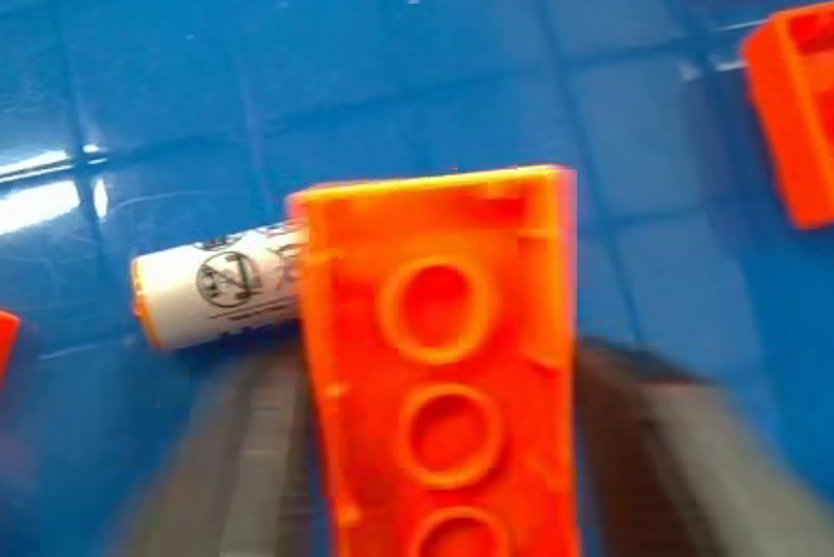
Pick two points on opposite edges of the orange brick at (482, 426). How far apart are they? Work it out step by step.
Actual span ~ 3.1 cm
Edge pixels: (324, 443), (571, 418)
Span in pixels = sqrt((571 - 324)**2 + (443 - 418)**2) = 248 px
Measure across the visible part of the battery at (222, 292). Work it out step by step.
Actual span ~ 1.6 cm
Edge pixels: (209, 238), (233, 332)
Span in pixels = sqrt((233 - 209)**2 + (332 - 238)**2) = 97 px
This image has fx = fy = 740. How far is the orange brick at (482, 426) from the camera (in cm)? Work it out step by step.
Depth = focal length * actual span / span in pixels = 740 * 3.1 / 248 = 9.2 cm
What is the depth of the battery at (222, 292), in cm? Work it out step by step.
Depth = focal length * actual span / span in pixels = 740 * 1.6 / 97 = 12.2 cm
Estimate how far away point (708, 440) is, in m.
0.07
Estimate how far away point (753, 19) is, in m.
0.14
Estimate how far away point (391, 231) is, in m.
0.09
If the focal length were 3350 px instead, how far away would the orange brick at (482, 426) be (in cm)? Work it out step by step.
Depth = focal length * actual span / span in pixels = 3350 * 3.1 / 248 = 41.9 cm
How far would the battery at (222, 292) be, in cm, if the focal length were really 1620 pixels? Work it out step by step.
Depth = focal length * actual span / span in pixels = 1620 * 1.6 / 97 = 26.7 cm
